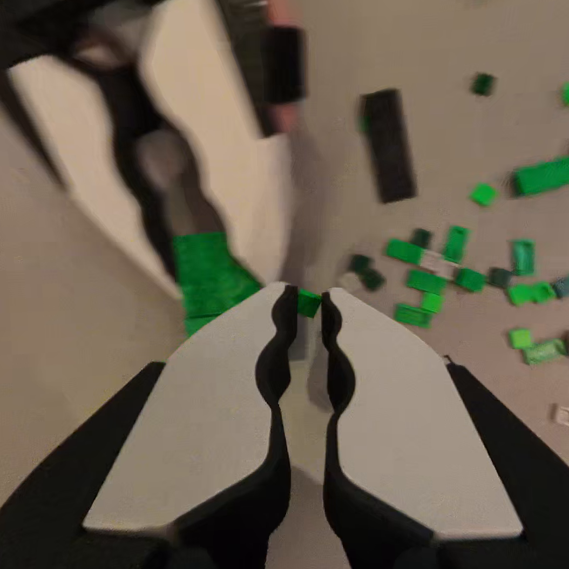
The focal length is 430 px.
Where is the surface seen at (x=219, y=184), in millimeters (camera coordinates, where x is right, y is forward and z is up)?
(-21, 145, 31)

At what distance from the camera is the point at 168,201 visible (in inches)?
8.72

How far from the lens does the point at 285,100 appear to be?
0.161m

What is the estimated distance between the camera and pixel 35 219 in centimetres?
23.3

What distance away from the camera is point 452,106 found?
201 mm

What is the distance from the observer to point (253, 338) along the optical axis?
0.102 meters

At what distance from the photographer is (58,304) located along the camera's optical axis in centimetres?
22.6

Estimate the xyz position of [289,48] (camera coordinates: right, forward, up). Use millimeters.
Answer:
(2, 157, 80)

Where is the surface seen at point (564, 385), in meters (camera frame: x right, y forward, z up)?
(0.122, 0.180, -0.045)

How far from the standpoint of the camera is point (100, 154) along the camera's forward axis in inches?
6.05

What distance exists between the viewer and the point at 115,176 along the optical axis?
156 millimetres

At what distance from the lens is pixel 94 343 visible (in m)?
0.221
